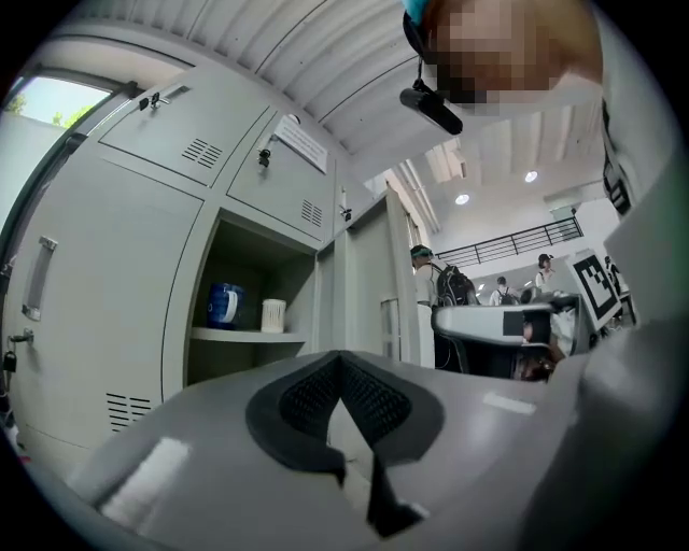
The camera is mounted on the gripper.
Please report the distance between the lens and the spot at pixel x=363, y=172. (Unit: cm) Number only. 168.7
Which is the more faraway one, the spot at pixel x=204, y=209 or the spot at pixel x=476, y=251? spot at pixel x=476, y=251
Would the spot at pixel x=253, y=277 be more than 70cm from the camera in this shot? no
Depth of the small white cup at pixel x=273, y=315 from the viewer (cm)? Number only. 33.3
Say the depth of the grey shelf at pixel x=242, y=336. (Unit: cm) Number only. 23.3
